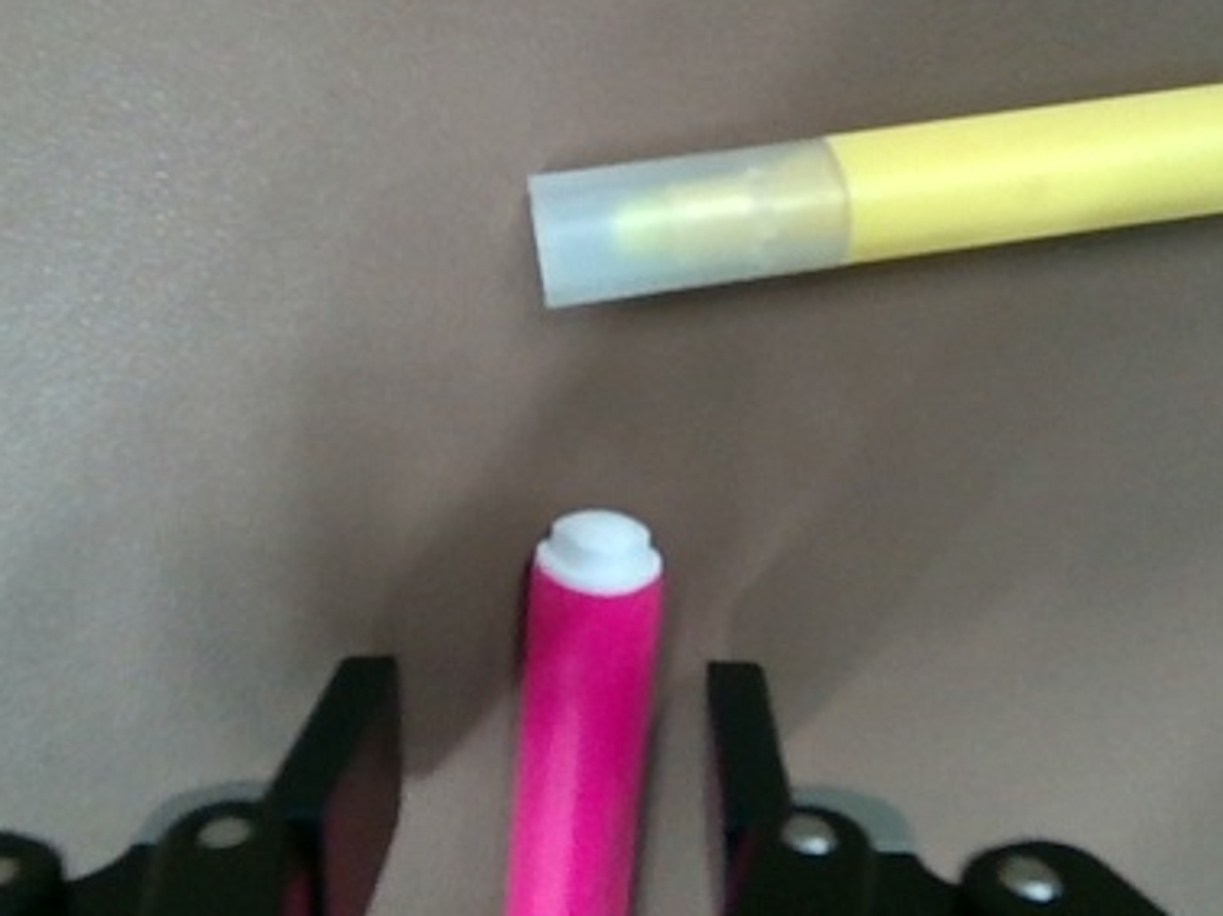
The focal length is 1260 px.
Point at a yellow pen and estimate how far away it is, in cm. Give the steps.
Position in the image: (904, 192)
Opposite edges: (1071, 105), (1088, 230)
Span in the image = √((1088 − 1071)² + (230 − 105)²) = 126 px
True span ≈ 1.5 cm
Distance from the camera = focal length × true span ÷ span in the image = 1260 × 1.5 ÷ 126 = 15.0 cm
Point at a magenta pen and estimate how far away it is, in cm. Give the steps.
Position in the image: (593, 590)
Opposite edges: (519, 778), (641, 788)
Span in the image = √((641 − 519)² + (788 − 778)²) = 122 px
True span ≈ 1.5 cm
Distance from the camera = focal length × true span ÷ span in the image = 1260 × 1.5 ÷ 122 = 15.5 cm
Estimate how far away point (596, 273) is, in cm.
14.4
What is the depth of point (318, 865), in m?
0.122
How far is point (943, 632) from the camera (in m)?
0.167
